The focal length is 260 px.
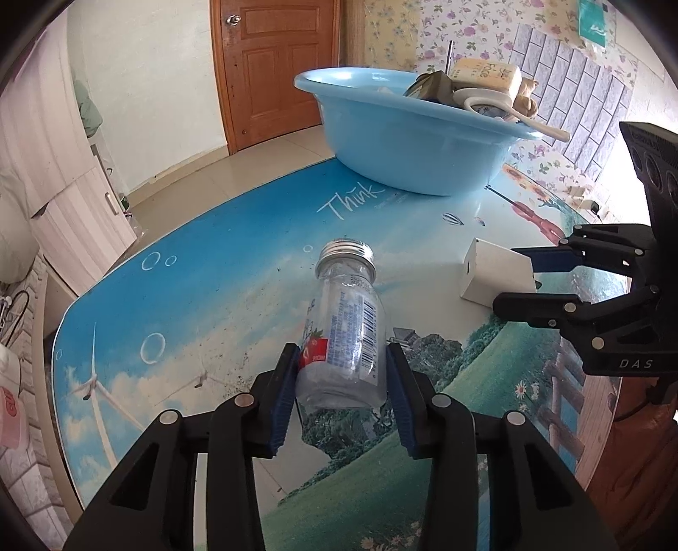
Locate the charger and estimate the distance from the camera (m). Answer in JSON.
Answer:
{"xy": [487, 271], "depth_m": 0.133}

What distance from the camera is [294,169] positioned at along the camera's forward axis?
124.4cm

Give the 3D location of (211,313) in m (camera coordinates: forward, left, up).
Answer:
(0.143, 0.078, -0.017)

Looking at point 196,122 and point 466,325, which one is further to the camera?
point 196,122

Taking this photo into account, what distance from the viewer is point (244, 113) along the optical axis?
1248mm

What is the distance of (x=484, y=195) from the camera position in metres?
0.233

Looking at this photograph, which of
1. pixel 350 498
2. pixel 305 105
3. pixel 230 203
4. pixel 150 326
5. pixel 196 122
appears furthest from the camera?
pixel 305 105

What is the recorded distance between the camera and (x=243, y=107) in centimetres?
120.9

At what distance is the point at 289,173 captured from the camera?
23.9cm

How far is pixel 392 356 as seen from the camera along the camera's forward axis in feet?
0.336

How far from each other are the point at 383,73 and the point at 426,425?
38.3 cm

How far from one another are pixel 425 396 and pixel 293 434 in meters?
0.064

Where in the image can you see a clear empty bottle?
(348, 322)

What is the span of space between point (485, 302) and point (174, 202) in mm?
1394

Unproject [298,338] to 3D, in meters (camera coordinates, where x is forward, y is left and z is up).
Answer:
(0.135, 0.022, -0.029)

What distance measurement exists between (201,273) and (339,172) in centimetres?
16.1

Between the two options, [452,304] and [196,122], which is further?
[196,122]

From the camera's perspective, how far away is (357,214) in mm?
200

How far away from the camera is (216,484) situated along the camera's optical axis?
4.2 centimetres
